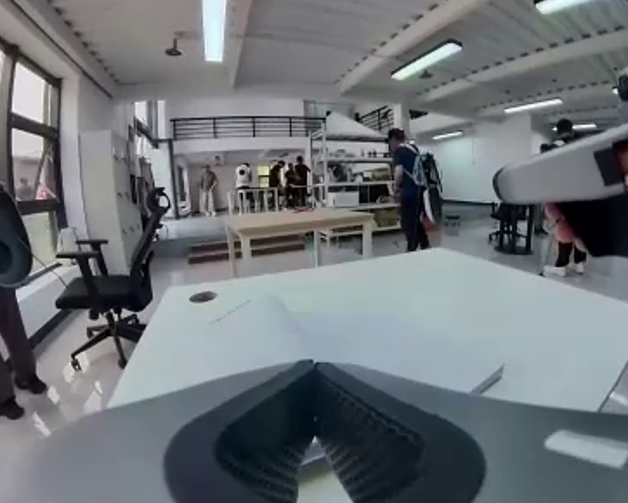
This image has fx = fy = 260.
### How far is the swivel chair at (x=113, y=292) away from the spot at (x=120, y=398) in centimeters?
145.8 cm.

### For this image, determine the depth of the swivel chair at (x=113, y=292). (in centimeters)
132.0 cm.

### From this vantage point, how far off is the spot at (x=460, y=373) in centimeters?
23.7 cm.

### Identify whichever of the spot at (x=167, y=51) and the spot at (x=125, y=59) lies farther from the camera.
The spot at (x=125, y=59).

### Find the depth of the spot at (x=535, y=170). (in centimeters)
12.6 cm.

### The spot at (x=503, y=179) is how far from the camera in centimeters?
14.8 cm.

